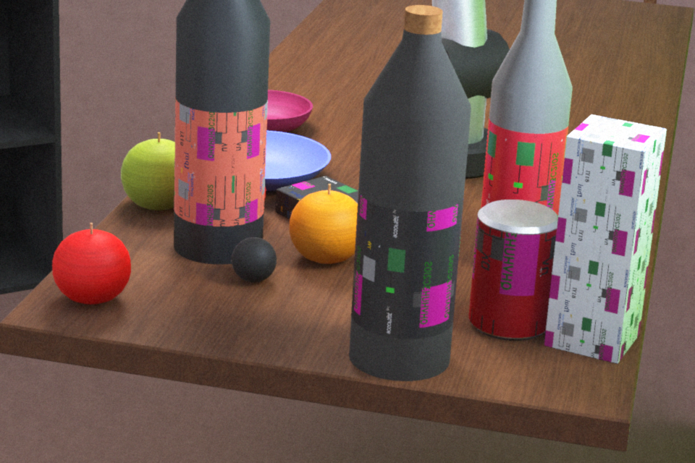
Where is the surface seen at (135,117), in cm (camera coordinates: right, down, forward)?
(-54.0, -29.1, 423.4)

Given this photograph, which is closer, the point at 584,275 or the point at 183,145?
the point at 584,275

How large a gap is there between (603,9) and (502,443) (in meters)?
0.748

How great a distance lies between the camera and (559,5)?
8.475ft

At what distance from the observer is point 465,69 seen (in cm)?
181.0

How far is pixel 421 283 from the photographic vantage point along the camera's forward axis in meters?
1.370

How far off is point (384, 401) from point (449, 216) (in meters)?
0.171

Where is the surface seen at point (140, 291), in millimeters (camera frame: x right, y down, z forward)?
(-192, 56, 1541)

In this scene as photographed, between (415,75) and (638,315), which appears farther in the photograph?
(638,315)

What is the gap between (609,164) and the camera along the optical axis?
139.4cm

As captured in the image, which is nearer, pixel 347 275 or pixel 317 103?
pixel 347 275

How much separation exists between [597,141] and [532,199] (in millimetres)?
195

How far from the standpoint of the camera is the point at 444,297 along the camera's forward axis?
4.554ft

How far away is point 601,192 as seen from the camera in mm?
1405

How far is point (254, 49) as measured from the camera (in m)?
1.536

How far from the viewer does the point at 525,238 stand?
56.78 inches

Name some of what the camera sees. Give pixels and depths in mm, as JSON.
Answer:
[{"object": "box", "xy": [604, 236], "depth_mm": 1418}, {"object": "bottle", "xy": [410, 207], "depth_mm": 1342}]

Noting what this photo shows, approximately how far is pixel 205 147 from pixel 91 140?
2549mm
